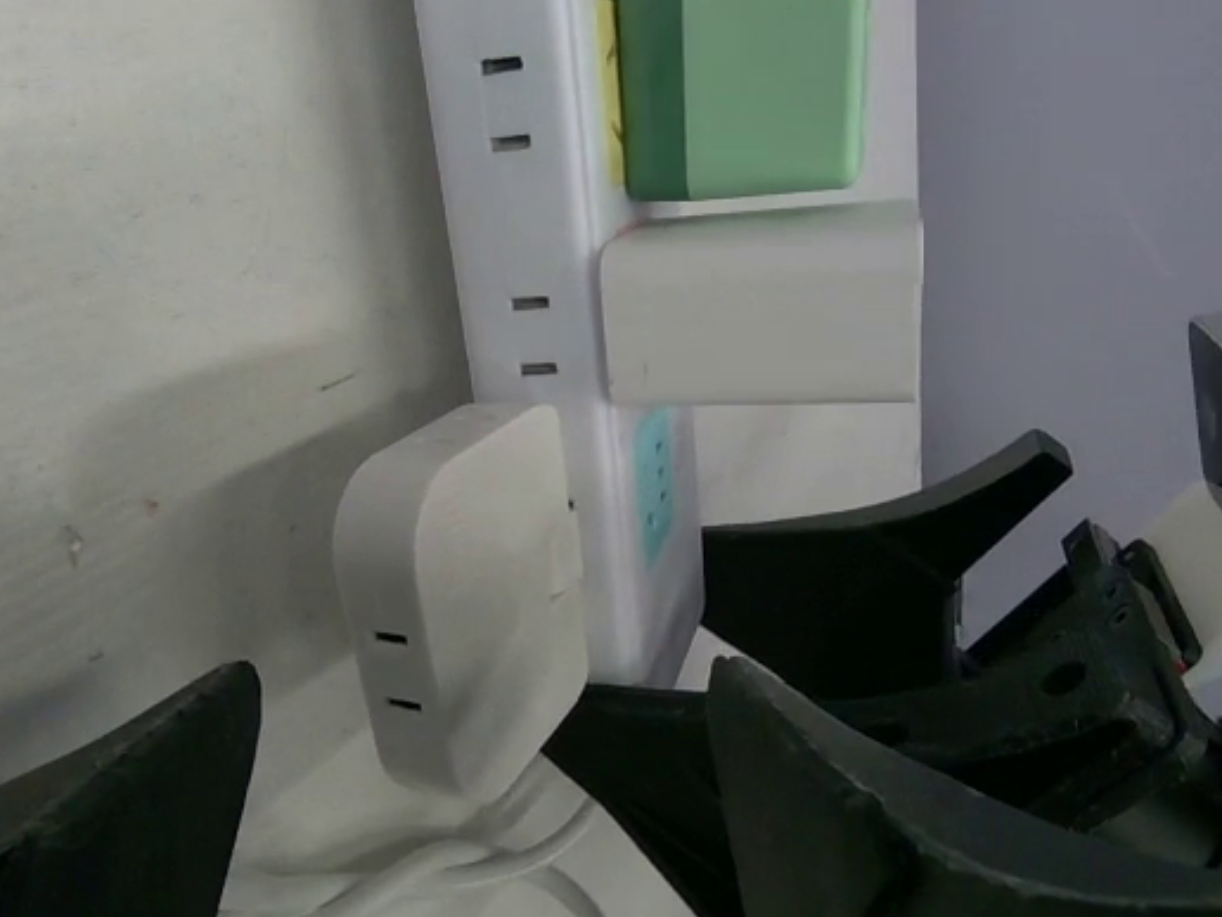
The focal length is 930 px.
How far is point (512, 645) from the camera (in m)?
0.164
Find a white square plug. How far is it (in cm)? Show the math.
Position in the image: (462, 595)
Edge pixels: (433, 423), (499, 792)
Apparent size = √((499 − 433)² + (792 − 423)²) = 375 px
True size ≈ 6.5 cm
Distance = focal length × true size ÷ apparent size = 930 × 6.5 ÷ 375 = 16.1 cm
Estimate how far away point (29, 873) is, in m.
0.078
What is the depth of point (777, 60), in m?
0.161
